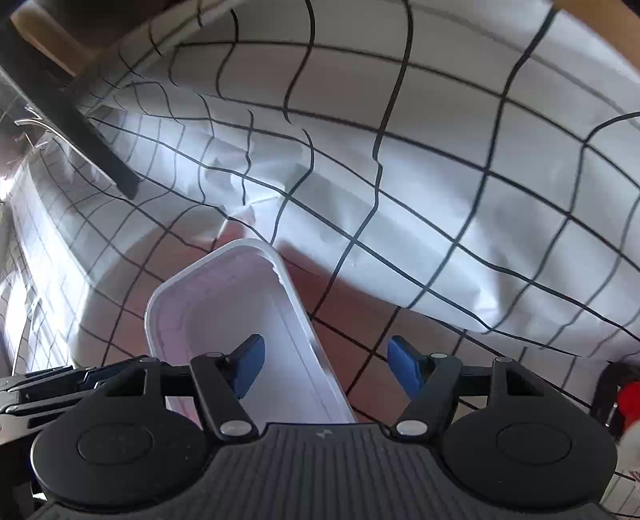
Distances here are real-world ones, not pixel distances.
Straight-line distance, point [287, 16] to point [218, 339]: 0.216 m.
Straight-line distance, point [313, 44] to point [328, 410]: 0.220 m.
Straight-line distance, point [250, 370] to point [467, 105]: 0.144 m.
